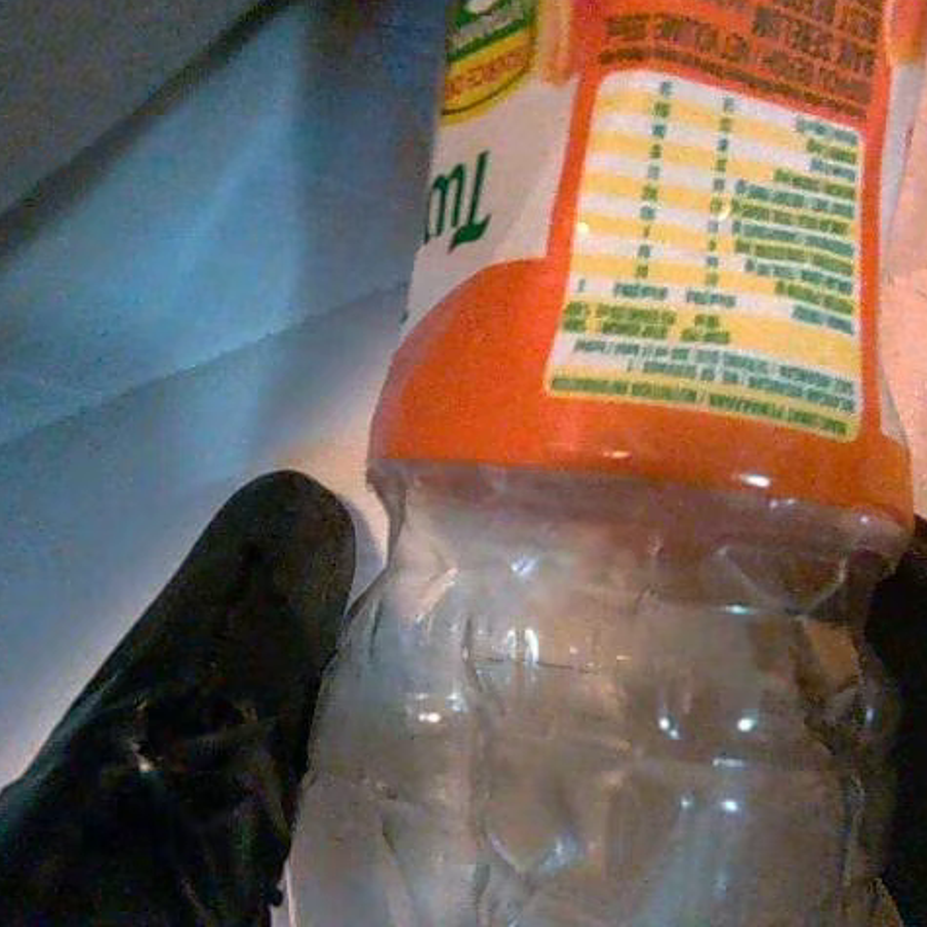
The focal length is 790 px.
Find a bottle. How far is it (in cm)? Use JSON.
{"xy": [605, 711], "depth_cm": 6.6}
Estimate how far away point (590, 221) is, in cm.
6.8
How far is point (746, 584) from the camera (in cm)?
6.8
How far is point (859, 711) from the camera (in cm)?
7.1
